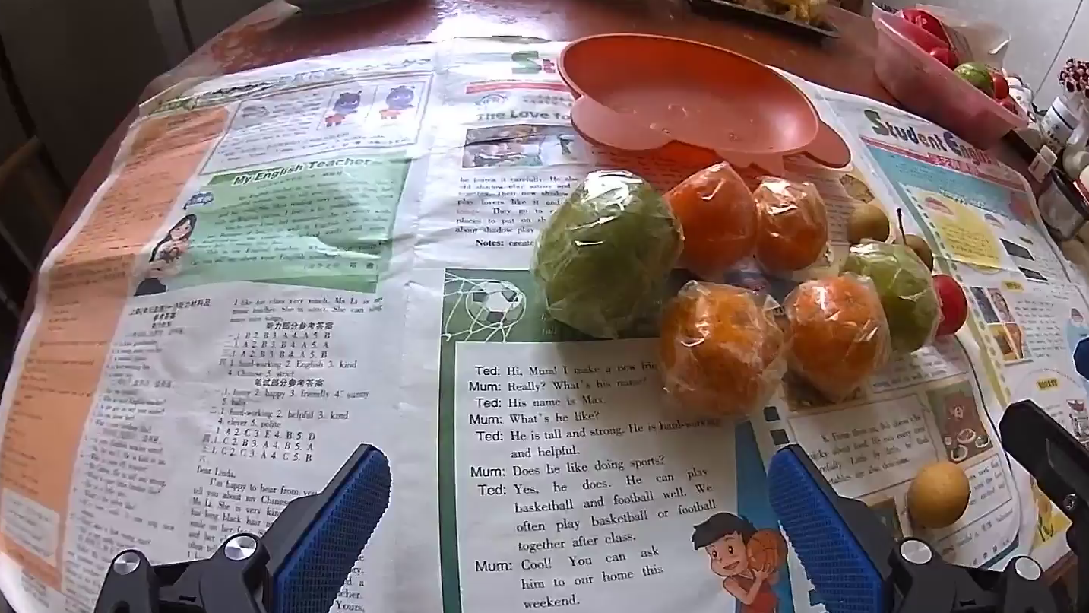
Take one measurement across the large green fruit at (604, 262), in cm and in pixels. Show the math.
Real size: about 5.2 cm
Opposite edges: (569, 326), (649, 184)
Size in the image = sqrt((649 - 569)^2 + (326 - 184)^2) = 163 px
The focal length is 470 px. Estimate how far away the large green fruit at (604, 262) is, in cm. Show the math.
Depth = focal length * real size / size in the image = 470 * 5.2 / 163 = 15.0 cm
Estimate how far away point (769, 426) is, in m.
0.152
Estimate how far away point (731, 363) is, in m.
0.128
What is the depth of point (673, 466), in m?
0.141
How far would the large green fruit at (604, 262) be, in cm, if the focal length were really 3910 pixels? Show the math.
Depth = focal length * real size / size in the image = 3910 * 5.2 / 163 = 124.7 cm
